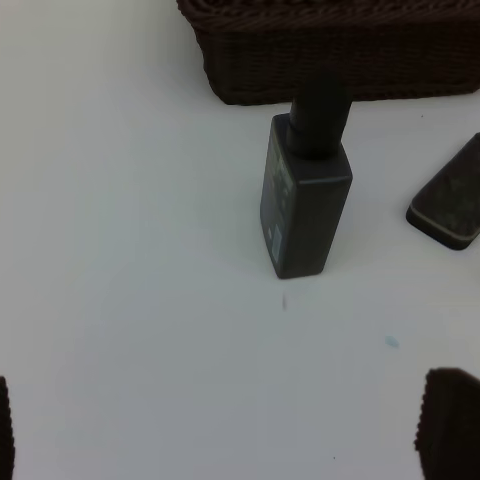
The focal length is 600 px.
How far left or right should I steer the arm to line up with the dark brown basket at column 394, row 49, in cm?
right 14.8cm
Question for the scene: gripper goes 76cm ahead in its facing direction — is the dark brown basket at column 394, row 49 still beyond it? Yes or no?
no
